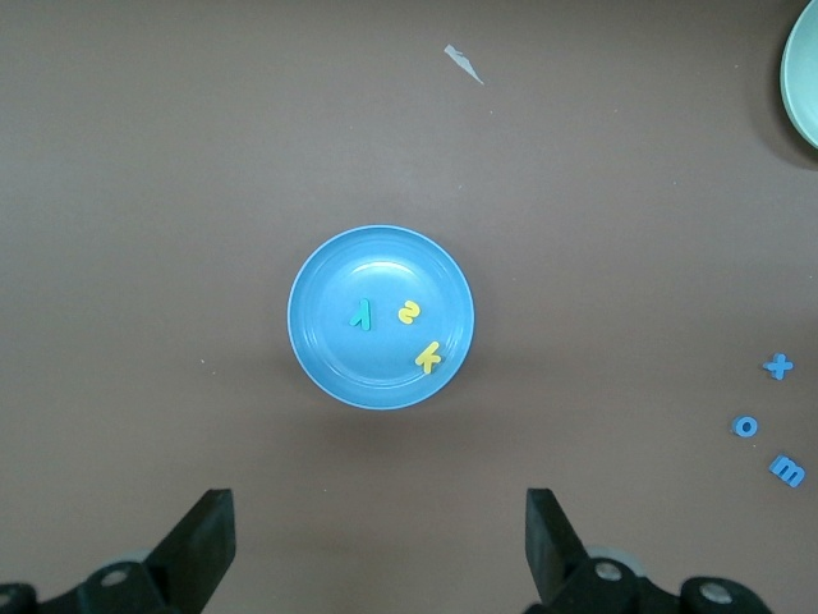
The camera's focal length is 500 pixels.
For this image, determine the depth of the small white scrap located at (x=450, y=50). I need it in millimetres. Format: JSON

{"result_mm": 523}

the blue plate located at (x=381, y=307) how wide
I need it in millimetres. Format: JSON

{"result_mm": 197}

